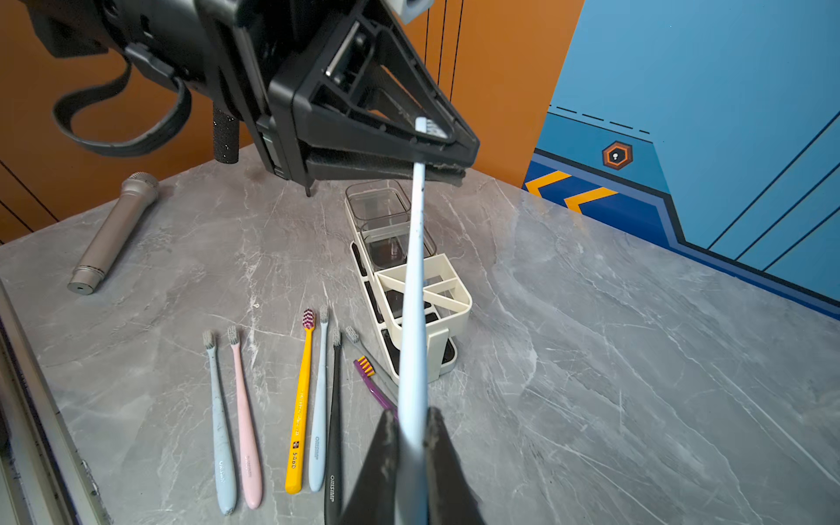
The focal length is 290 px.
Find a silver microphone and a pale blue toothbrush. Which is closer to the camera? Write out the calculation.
Silver microphone: at (138, 195), depth: about 50.0 cm
Pale blue toothbrush: at (319, 418), depth: about 30.6 cm
Comparison: 30.6 < 50.0
Closer to the camera: pale blue toothbrush
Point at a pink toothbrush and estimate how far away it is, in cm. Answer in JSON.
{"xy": [249, 458], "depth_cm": 28.1}
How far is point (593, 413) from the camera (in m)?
0.33
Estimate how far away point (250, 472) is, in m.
0.27
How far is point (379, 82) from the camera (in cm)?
15.3
